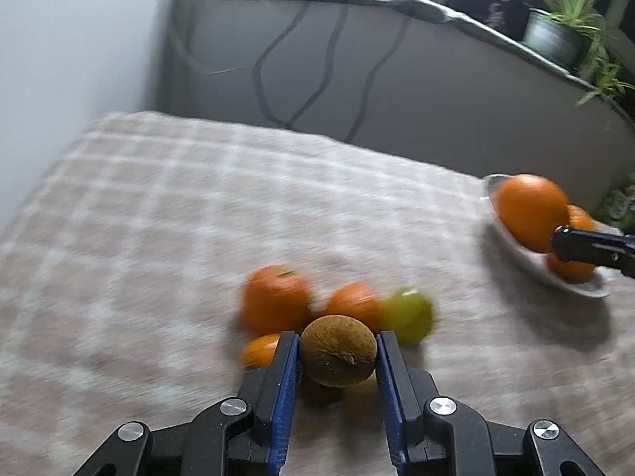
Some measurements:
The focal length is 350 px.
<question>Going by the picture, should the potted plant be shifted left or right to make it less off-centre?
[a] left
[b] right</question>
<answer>a</answer>
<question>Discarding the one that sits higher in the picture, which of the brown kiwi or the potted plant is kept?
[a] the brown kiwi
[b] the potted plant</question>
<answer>a</answer>
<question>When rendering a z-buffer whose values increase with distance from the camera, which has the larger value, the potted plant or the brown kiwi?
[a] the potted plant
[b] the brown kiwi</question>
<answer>a</answer>
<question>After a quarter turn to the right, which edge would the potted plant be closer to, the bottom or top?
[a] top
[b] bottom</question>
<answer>b</answer>
